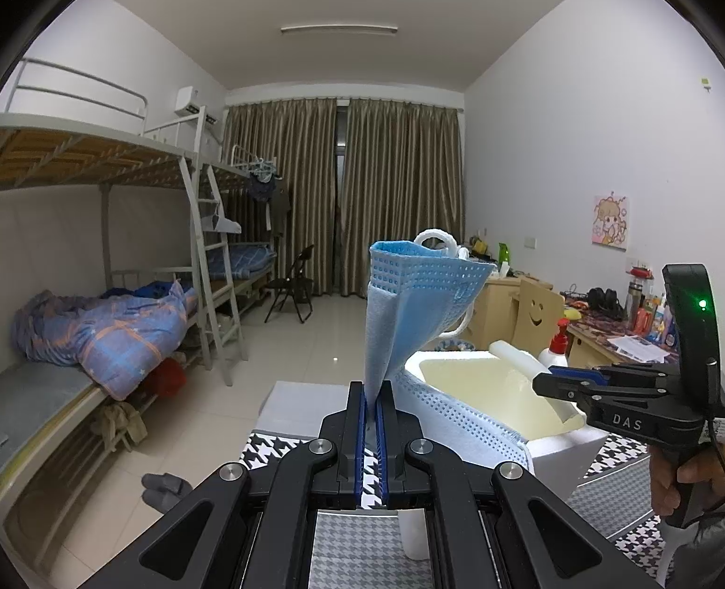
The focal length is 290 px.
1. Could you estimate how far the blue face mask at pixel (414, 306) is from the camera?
0.3 ft.
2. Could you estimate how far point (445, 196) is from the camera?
11.7 ft.
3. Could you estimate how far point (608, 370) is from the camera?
0.5 ft.
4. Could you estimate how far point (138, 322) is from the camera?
3.3 ft.
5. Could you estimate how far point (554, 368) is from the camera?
0.6 ft.
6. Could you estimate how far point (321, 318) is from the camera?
9.9 ft.
